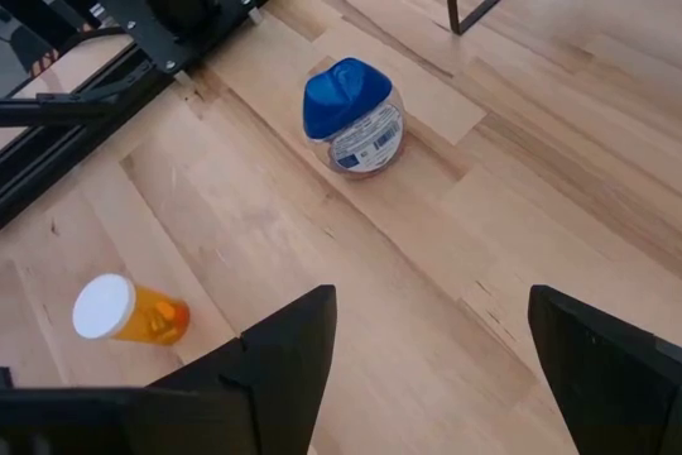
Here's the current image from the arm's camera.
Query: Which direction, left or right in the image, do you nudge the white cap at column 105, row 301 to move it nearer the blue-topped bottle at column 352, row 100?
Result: right
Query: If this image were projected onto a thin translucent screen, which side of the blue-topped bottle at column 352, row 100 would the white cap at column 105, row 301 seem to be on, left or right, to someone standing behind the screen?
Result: right
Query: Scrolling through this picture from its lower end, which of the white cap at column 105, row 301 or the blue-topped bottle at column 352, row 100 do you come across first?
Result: the white cap
